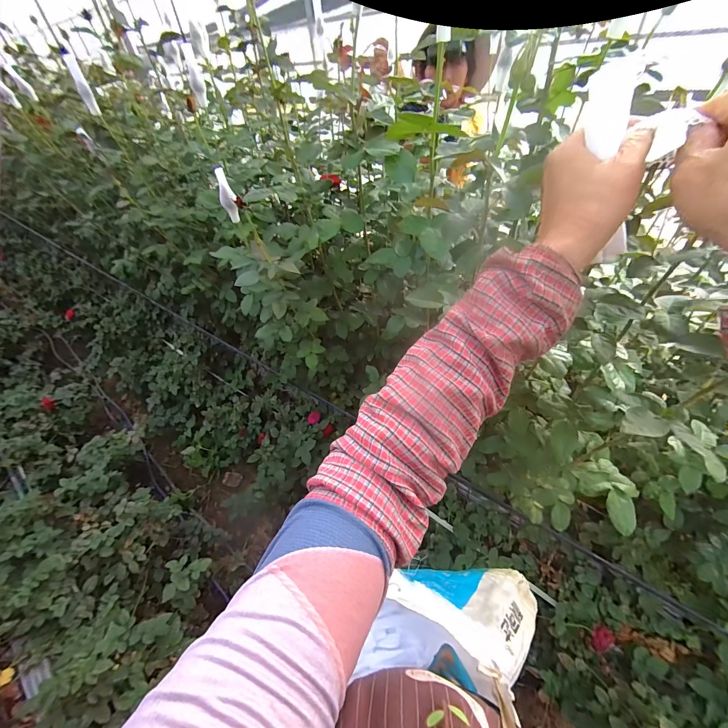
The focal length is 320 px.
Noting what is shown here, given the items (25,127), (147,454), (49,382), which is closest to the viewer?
(25,127)

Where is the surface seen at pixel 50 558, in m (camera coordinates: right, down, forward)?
(-1.034, 0.641, 1.067)

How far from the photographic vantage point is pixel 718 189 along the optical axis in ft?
0.674

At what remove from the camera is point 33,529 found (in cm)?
116.0

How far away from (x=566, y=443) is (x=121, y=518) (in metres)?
1.447

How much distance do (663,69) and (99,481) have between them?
2.067m

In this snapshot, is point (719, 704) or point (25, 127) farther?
point (25, 127)

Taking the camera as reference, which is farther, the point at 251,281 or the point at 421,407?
the point at 251,281

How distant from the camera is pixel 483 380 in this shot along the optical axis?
26.6 cm

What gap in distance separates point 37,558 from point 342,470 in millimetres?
1458

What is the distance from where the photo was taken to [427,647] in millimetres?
503

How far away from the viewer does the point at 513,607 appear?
0.500m

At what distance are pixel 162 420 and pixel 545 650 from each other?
1.956 m

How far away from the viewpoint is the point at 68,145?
122.0 centimetres

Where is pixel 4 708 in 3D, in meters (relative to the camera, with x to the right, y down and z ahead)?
(-0.936, 0.894, 0.842)

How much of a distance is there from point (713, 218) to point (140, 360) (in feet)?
7.997

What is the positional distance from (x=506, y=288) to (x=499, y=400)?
0.097 metres

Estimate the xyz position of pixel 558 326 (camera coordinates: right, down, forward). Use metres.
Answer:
(0.161, -0.031, 0.268)

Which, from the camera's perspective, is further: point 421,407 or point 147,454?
point 147,454

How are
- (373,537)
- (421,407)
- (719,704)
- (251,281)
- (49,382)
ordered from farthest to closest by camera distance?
(49,382) → (719,704) → (251,281) → (421,407) → (373,537)

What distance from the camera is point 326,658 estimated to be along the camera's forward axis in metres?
0.178

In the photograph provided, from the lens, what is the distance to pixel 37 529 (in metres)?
1.170

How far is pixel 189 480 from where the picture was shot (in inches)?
68.62
